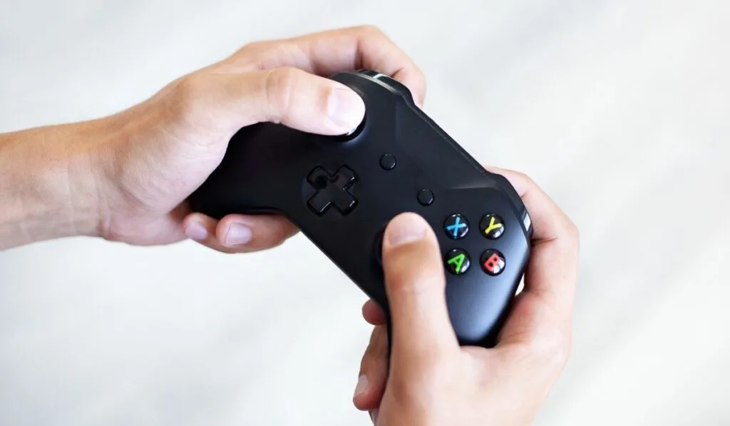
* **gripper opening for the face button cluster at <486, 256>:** 3.3 centimetres
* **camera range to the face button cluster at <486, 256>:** 52.4 centimetres
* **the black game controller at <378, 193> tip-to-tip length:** 14.8 centimetres
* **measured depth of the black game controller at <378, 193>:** 54.1 centimetres
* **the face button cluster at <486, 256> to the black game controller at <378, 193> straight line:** 5.9 centimetres
